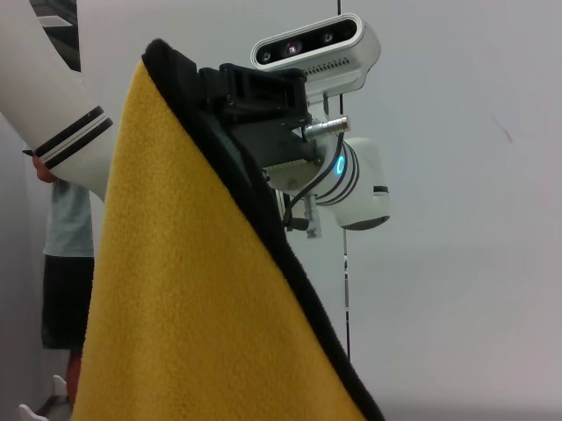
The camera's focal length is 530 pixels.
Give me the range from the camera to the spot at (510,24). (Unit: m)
0.725 m
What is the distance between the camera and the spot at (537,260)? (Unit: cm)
75.2 cm
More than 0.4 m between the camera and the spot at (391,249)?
yep
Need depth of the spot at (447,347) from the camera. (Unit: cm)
77.6 cm
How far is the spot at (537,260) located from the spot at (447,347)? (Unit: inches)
7.0 in
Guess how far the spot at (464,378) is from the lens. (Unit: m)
0.780 m
